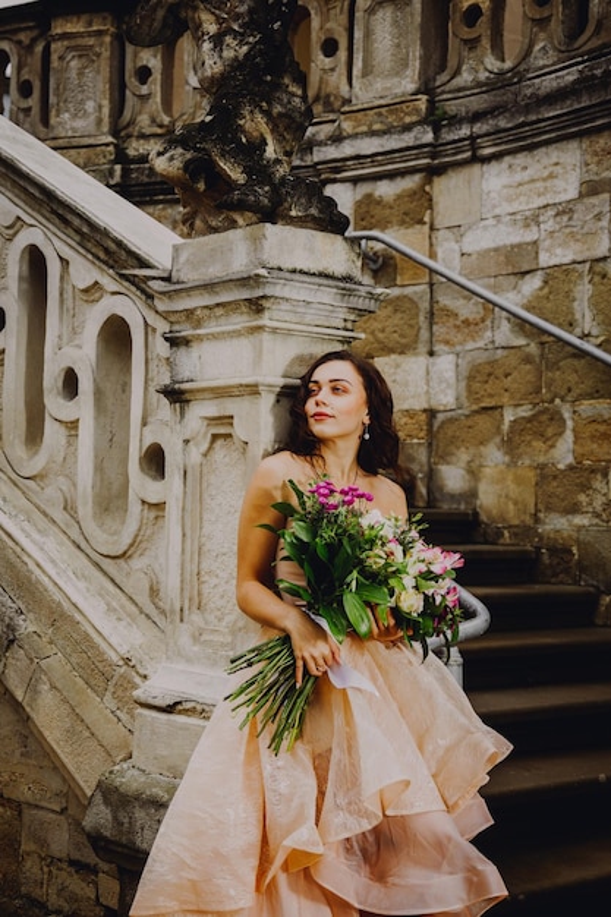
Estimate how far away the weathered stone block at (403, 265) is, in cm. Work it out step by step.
Opposite edges: (408, 228), (408, 286)
Real span: about 31.4 cm
Span in pixels = 286 - 228 = 58 px
Focal length: about 1170 px
Distance = focal length * real span / span in pixels = 1170 * 31.4 / 58 = 633.4 cm
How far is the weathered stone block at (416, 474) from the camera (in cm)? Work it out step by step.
Opposite edges: (414, 441), (414, 507)
Real span: about 35.5 cm
Span in pixels = 507 - 441 = 66 px
Distance = focal length * real span / span in pixels = 1170 * 35.5 / 66 = 629.3 cm
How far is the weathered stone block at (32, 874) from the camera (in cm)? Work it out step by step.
Opposite edges: (35, 852), (35, 901)
Real span: about 16.7 cm
Span in pixels = 901 - 852 = 49 px
Distance = focal length * real span / span in pixels = 1170 * 16.7 / 49 = 398.8 cm
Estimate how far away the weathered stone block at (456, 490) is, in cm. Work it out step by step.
Opposite edges: (430, 488), (476, 488)
Real span: about 24.5 cm
Span in pixels = 476 - 430 = 46 px
Distance = focal length * real span / span in pixels = 1170 * 24.5 / 46 = 623.2 cm
